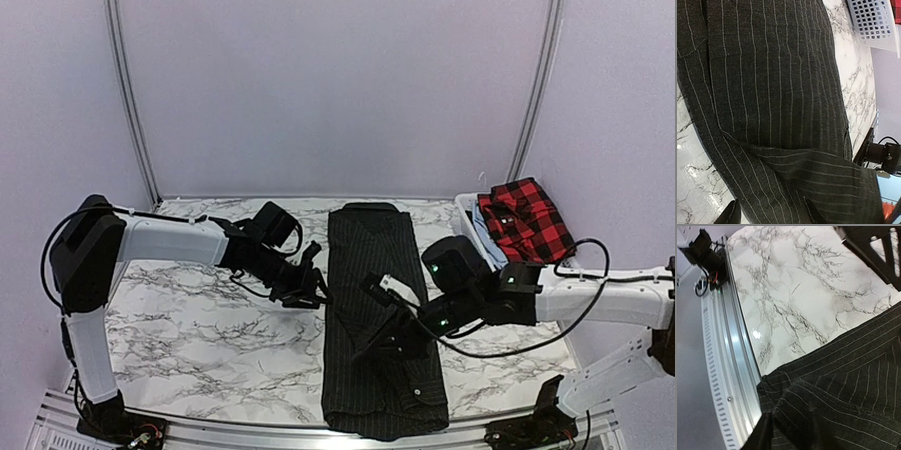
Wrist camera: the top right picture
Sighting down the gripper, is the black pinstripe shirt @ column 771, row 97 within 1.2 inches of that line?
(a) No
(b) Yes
(a) No

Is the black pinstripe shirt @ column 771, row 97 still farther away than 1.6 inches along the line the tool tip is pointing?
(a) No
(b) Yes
(b) Yes

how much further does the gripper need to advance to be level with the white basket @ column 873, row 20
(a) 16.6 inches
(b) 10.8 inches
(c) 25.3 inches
(b) 10.8 inches

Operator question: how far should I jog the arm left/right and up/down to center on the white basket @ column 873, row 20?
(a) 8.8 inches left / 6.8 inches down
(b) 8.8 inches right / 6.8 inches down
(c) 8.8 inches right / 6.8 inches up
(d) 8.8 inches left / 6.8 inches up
(c) 8.8 inches right / 6.8 inches up

